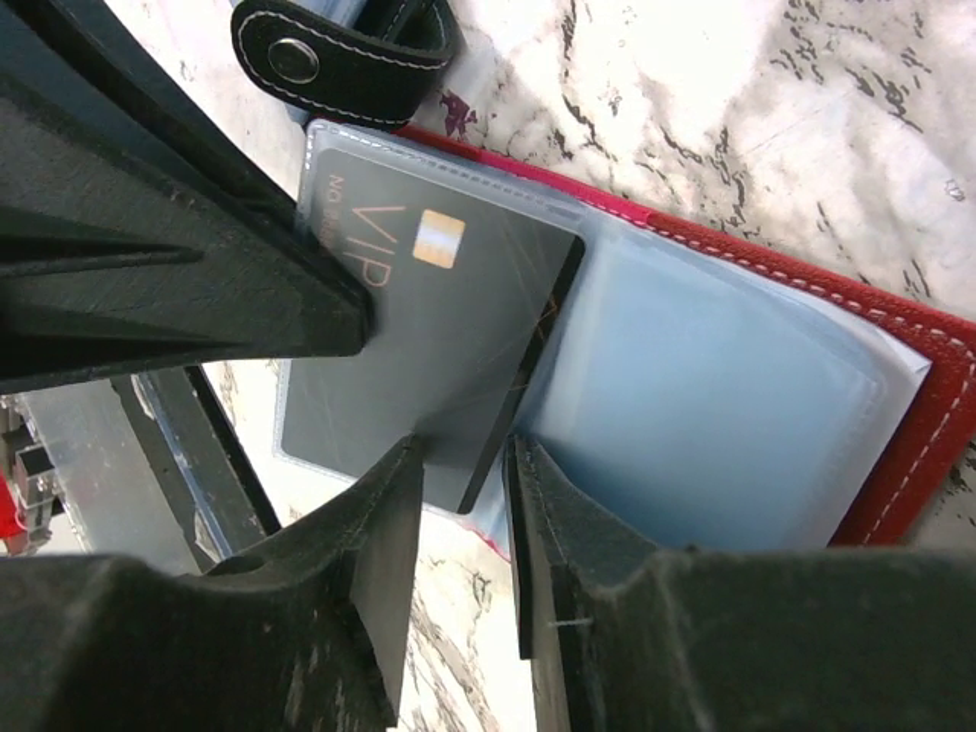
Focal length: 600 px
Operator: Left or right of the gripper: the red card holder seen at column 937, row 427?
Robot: Right.
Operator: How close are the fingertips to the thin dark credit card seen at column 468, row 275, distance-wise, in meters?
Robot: About 0.05 meters straight-line.
